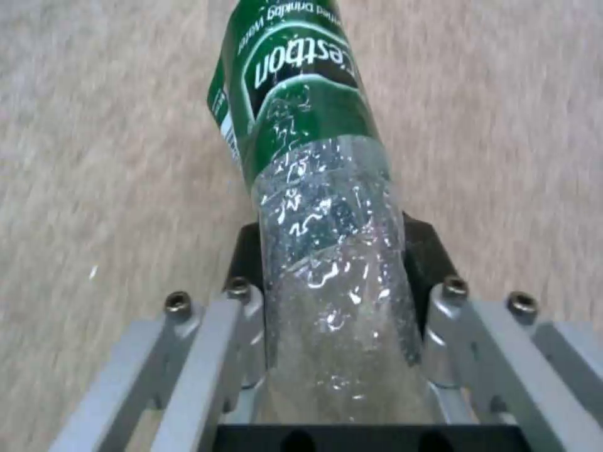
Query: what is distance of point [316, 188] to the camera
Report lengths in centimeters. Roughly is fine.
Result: 10 cm.
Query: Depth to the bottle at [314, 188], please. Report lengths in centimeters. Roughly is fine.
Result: 10 cm.
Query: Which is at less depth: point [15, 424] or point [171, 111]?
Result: Point [15, 424].
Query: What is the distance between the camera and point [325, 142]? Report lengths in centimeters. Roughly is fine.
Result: 10 cm.
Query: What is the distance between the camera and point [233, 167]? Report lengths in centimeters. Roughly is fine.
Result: 17 cm.
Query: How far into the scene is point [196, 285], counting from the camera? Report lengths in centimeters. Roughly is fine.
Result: 14 cm.
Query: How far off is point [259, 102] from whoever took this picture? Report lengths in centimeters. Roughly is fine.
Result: 11 cm.
